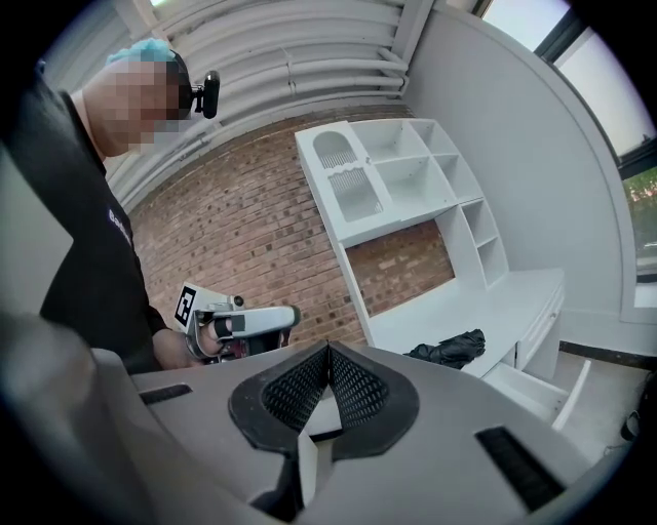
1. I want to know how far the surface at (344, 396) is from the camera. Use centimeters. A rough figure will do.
8 centimeters
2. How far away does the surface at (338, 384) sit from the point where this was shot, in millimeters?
87 millimeters
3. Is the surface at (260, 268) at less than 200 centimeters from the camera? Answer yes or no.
Yes
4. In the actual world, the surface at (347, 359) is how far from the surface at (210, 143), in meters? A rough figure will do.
1.83 meters
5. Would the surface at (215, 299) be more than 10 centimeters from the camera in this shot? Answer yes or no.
Yes
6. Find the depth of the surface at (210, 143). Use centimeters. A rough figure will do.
100 centimeters
